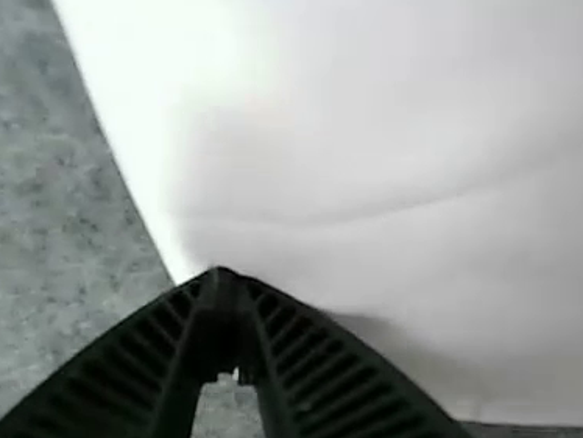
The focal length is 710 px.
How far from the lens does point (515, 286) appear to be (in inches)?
5.16

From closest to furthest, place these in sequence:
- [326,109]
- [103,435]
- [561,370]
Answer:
1. [103,435]
2. [326,109]
3. [561,370]

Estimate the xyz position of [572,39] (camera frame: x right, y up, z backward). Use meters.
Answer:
(0.041, 0.026, -0.105)

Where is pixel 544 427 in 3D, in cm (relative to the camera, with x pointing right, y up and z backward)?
(5.2, -4.3, -15.3)

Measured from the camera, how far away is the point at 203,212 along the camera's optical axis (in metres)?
0.122

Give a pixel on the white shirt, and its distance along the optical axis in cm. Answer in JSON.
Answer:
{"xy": [454, 88], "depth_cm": 10.9}

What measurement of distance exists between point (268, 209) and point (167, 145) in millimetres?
21

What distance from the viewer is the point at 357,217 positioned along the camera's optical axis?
0.123m

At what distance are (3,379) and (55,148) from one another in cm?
5.8

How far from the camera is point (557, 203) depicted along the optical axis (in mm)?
121

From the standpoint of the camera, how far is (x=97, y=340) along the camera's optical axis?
0.106 metres

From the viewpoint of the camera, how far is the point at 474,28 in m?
0.104

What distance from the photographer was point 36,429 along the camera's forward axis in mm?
90

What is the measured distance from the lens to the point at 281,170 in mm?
118

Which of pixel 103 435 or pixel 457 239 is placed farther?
pixel 457 239

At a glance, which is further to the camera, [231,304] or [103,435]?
[231,304]

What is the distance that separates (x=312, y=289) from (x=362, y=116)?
0.117 ft

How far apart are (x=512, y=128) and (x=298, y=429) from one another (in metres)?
0.057
